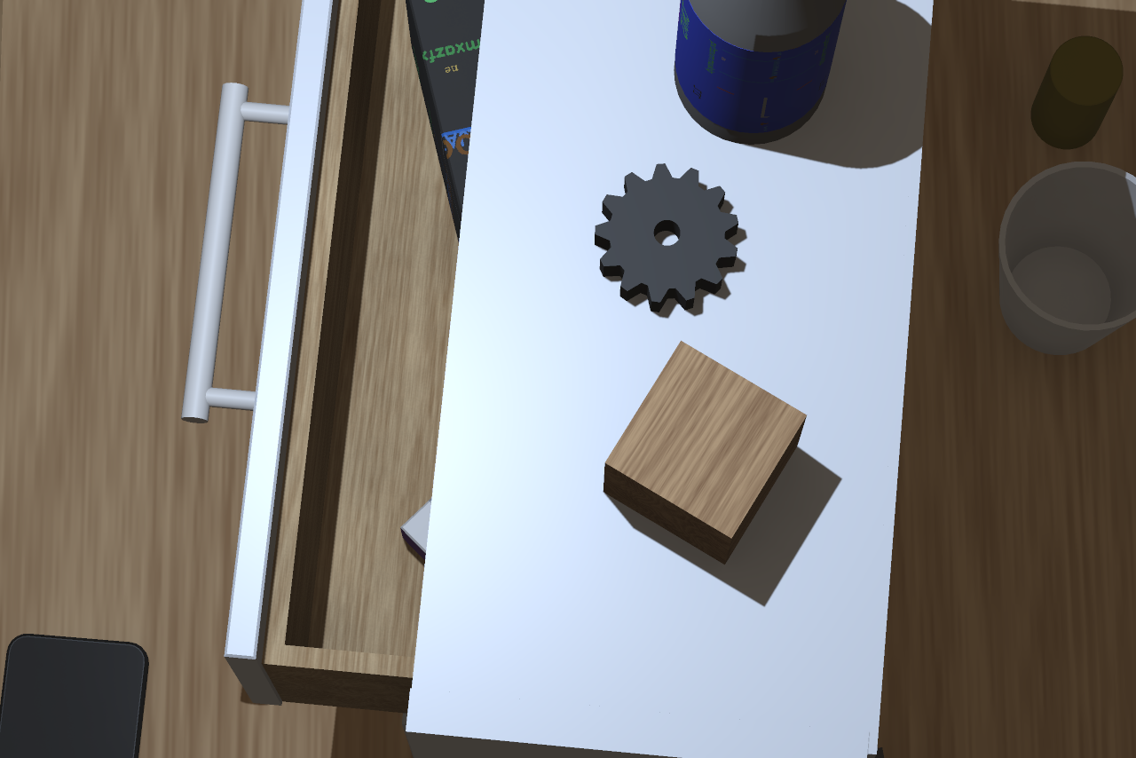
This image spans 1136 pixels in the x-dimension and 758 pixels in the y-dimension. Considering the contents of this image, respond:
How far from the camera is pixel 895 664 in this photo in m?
1.754

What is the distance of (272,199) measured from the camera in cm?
181.0

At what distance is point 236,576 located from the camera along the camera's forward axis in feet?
4.334

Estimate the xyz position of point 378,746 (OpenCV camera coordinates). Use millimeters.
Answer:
(-95, 184, 1744)

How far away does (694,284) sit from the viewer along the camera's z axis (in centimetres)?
131.3

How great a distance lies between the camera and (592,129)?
134.3cm

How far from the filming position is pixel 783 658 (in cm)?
129.6

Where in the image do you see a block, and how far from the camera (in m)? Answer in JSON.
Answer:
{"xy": [702, 452], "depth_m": 1.259}

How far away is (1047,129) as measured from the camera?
5.898ft

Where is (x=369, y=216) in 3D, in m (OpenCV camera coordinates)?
(-0.084, -0.069, 1.484)

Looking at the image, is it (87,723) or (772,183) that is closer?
(772,183)

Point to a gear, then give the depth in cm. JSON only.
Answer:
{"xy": [674, 216], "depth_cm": 131.9}

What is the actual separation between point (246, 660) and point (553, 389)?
15.5cm

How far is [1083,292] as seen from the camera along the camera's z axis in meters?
1.794

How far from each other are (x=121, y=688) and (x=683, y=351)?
56.8cm

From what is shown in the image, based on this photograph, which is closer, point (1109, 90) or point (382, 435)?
point (382, 435)

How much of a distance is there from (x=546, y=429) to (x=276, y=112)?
0.202 metres

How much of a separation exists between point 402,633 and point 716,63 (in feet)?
1.014

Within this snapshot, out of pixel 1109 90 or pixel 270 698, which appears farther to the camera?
pixel 1109 90
